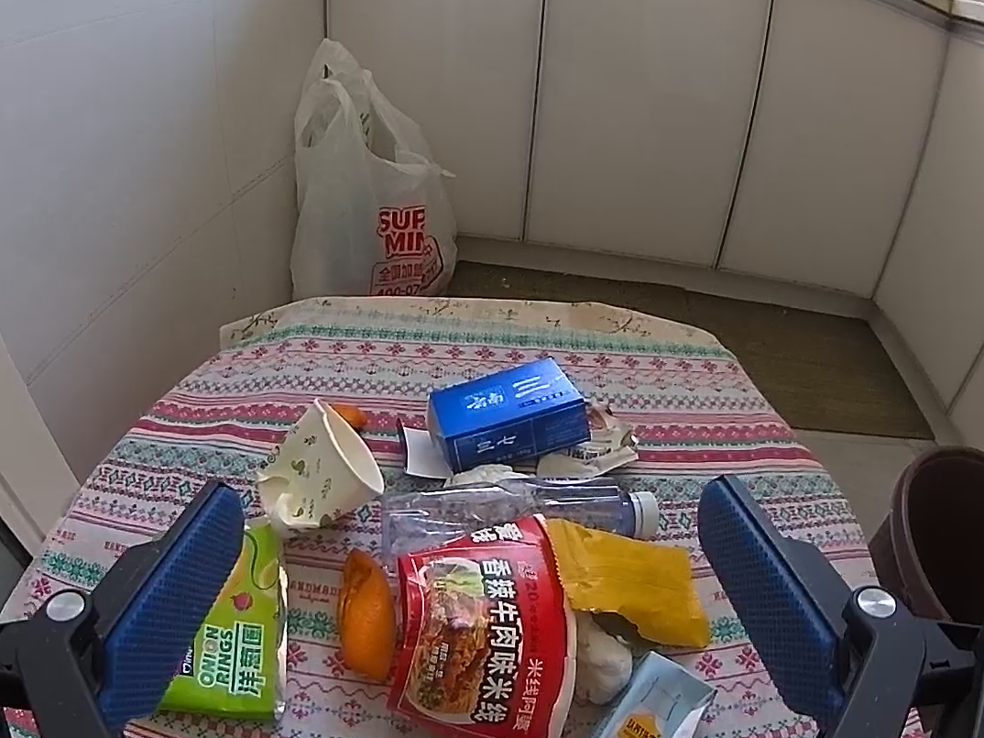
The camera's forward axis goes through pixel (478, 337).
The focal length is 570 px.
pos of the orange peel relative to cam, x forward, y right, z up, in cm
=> (28.8, -6.0, -16.4)
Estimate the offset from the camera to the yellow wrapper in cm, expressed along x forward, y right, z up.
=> (27.8, 8.9, -13.7)
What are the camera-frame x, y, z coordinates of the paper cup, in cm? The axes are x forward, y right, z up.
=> (33.1, -9.1, -8.7)
